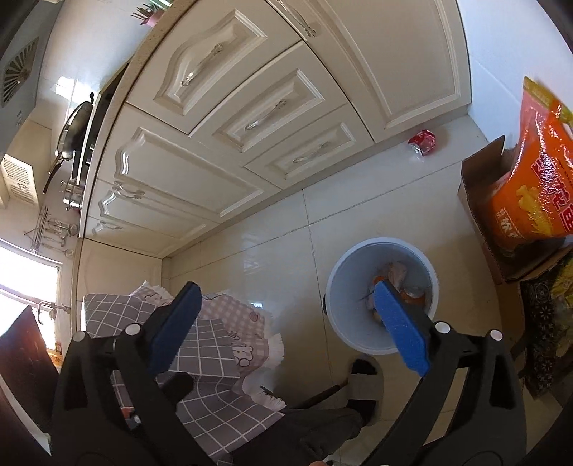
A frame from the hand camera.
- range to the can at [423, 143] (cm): 62.2
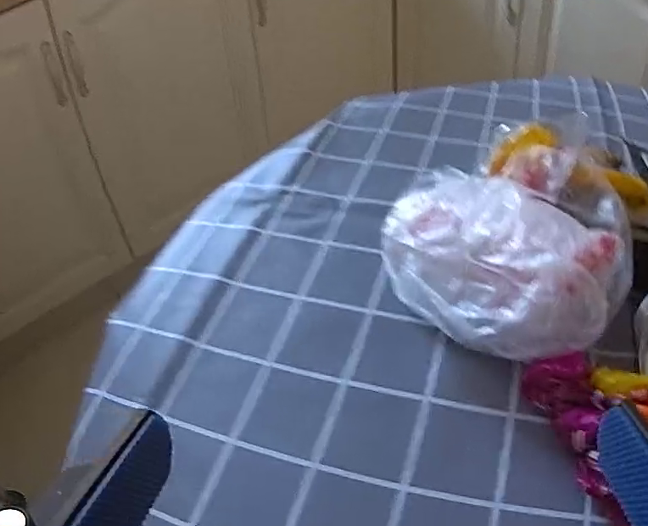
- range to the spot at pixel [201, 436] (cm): 19.8
